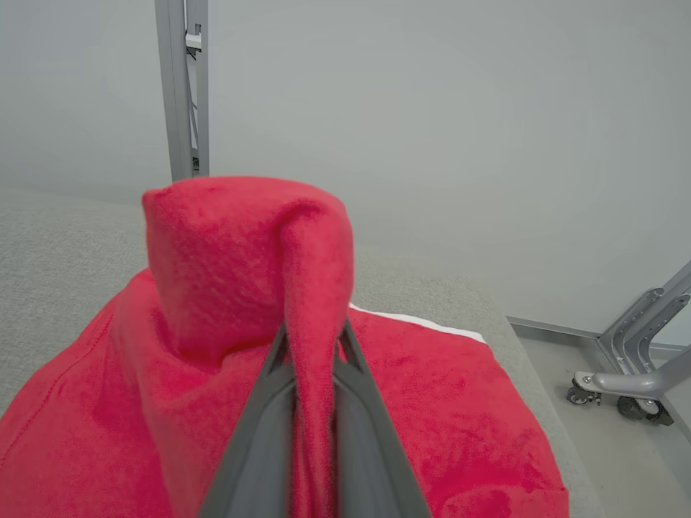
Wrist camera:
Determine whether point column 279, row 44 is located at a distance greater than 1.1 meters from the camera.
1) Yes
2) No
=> 2
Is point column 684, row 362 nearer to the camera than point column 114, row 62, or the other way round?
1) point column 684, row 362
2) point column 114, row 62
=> 2
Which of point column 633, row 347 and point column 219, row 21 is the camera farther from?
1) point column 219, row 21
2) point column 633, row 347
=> 2
